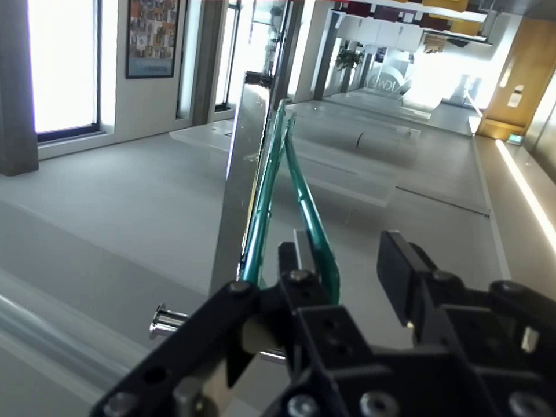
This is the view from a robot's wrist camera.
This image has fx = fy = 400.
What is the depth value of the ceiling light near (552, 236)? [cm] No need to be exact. 444 cm
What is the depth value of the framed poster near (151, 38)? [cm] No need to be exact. 467 cm
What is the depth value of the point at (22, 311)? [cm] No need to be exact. 146 cm
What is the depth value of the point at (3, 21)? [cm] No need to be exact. 296 cm
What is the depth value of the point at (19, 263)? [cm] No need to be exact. 171 cm
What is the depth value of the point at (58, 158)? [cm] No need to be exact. 401 cm
